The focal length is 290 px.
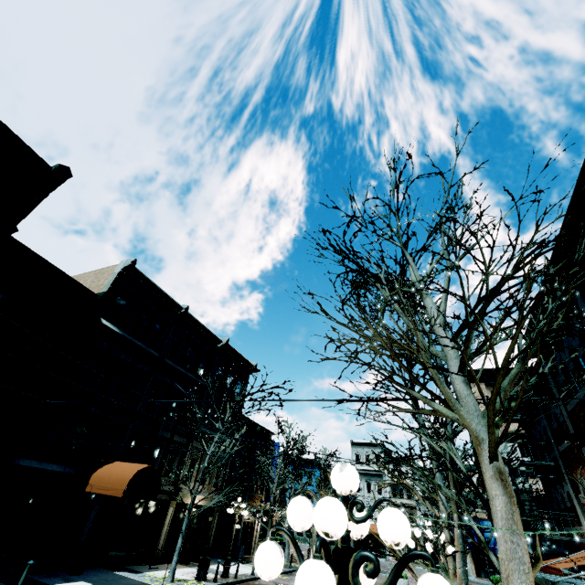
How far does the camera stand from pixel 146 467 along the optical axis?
13.1m

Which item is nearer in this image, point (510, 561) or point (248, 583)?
point (510, 561)

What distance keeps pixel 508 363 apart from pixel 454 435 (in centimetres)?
983

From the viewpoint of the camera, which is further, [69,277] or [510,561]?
[69,277]

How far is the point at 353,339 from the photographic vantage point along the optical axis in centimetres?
520

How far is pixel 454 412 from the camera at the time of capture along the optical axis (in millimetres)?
4082

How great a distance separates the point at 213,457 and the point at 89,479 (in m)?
10.6

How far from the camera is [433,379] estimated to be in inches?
163

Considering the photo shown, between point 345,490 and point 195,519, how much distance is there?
76.4 feet

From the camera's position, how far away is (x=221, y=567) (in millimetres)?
18859

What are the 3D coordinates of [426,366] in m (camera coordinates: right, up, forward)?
(1.89, -1.04, 4.13)

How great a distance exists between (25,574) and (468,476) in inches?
579

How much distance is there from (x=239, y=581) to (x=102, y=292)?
17.6 m

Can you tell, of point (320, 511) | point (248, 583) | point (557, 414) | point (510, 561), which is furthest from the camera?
point (248, 583)

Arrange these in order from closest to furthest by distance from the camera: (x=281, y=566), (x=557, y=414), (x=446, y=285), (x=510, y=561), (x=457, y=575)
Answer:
(x=281, y=566), (x=510, y=561), (x=446, y=285), (x=457, y=575), (x=557, y=414)

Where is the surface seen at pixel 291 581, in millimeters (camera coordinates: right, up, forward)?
(-87, -18359, 18562)

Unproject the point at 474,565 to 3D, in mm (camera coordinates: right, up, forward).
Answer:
(22424, -33552, 35969)

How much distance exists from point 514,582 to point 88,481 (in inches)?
637

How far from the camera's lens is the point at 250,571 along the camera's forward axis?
18.8 meters

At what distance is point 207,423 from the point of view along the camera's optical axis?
22297 millimetres

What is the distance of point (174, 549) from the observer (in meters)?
18.0

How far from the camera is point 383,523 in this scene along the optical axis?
2199 mm

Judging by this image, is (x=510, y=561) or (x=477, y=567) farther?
(x=477, y=567)
